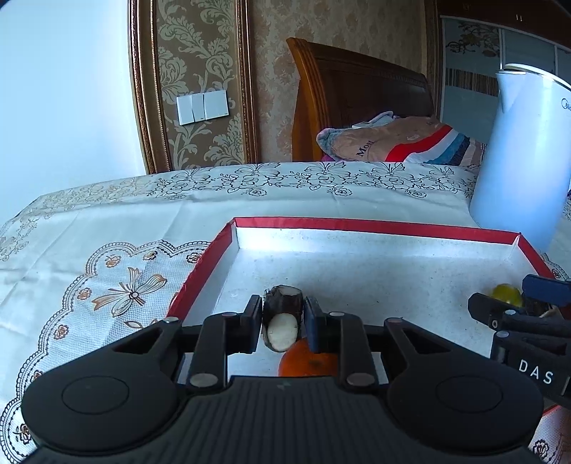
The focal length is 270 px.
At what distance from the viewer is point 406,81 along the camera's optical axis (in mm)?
1566

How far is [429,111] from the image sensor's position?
6.423ft

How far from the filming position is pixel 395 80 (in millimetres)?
1432

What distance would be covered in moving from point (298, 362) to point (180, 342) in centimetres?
6.5

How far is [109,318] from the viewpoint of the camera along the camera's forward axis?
184mm

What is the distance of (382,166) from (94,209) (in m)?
0.515

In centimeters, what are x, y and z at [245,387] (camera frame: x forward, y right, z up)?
(5.7, -0.9, -3.6)

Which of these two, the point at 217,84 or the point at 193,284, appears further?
the point at 217,84

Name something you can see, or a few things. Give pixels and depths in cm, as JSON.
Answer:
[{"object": "orange", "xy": [306, 362], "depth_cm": 12.6}, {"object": "red-rimmed white tray", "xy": [375, 226], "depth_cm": 23.6}]

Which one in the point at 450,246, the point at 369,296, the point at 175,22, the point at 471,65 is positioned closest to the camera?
the point at 369,296

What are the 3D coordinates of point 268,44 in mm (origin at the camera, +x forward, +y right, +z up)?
(836, -55, 744)

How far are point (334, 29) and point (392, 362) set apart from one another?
144.9 centimetres

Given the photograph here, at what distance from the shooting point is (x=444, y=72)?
2.400m

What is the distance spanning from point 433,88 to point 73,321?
3.161 m

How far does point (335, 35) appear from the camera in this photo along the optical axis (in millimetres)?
1042

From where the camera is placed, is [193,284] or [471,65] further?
[471,65]

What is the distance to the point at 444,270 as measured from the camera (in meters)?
0.218

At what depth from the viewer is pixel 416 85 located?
171.4cm
